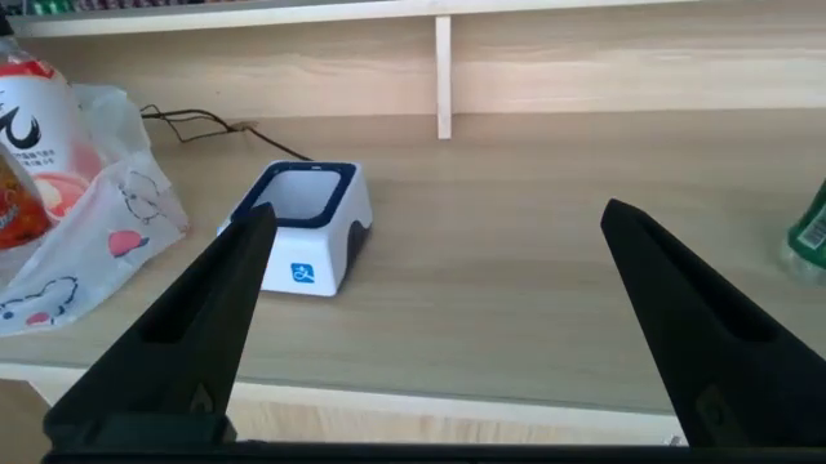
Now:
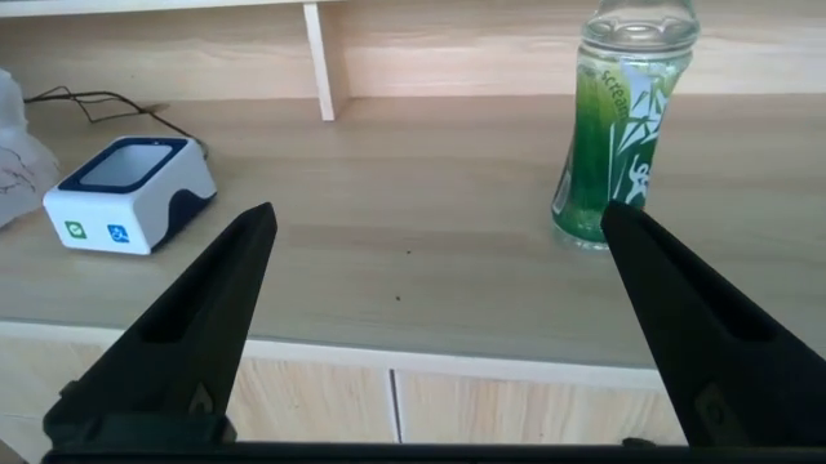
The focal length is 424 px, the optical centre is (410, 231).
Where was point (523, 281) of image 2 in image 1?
[787, 325]
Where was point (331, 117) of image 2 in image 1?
[447, 135]
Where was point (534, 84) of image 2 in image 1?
[656, 99]
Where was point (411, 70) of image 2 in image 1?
[524, 85]
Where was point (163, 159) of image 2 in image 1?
[337, 187]
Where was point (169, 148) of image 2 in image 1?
[337, 174]
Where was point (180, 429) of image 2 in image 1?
on the gripper
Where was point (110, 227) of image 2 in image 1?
[294, 266]
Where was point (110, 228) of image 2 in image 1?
[294, 267]
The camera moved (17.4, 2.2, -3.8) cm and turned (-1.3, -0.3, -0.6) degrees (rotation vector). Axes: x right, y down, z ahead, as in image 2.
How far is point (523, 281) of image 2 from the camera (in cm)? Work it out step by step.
In image 1: (787, 325)
Lens distortion: small
Corrected for the turn = (787, 325) rotated by (1.3, 0.3, 0.6) degrees = (788, 319)
Shift in x = 788 - 523 = 265 px
Pixels from centre = 788 - 410 = 378 px
Depth = (focal length * move right - pixels from centre * move ahead) / shift = (424 * 17.4 - 378 * (-3.8)) / 265 = (7377.6 - (-1436.4)) / 265 = 8814 / 265 = 33.3 cm
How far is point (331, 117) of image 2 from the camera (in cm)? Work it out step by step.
In image 1: (447, 135)
Lens distortion: small
Corrected for the turn = (447, 135) rotated by (1.3, 0.3, 0.6) degrees = (451, 125)
Shift in x = 451 - 331 = 120 px
Pixels from centre = 451 - 410 = 41 px
Depth = (focal length * move right - pixels from centre * move ahead) / shift = (424 * 17.4 - 41 * (-3.8)) / 120 = (7377.6 - (-155.8)) / 120 = 7533.4 / 120 = 62.8 cm
